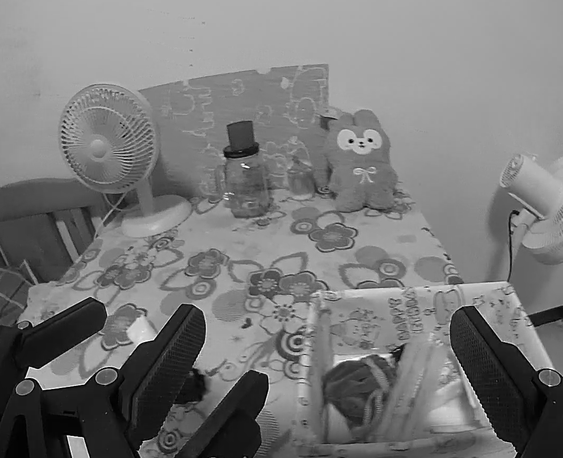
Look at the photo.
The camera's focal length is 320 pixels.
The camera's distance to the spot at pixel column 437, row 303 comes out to 27.1 centimetres.
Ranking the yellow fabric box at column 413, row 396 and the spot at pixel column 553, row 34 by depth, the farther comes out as the spot at pixel column 553, row 34.
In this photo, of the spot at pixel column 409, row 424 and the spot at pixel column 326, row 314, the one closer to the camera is the spot at pixel column 409, row 424.
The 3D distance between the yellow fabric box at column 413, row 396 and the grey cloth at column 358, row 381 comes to 4.8 centimetres.
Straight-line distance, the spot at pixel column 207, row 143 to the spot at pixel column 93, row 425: 72.6 centimetres.
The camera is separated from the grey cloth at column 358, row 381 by 24.0 centimetres.
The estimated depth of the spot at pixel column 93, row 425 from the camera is 5.5 centimetres.
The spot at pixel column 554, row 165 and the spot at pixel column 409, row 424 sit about 75.1 centimetres from each other.
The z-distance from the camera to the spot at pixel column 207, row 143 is 72.7 centimetres.
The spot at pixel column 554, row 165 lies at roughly 58.0 centimetres from the camera.
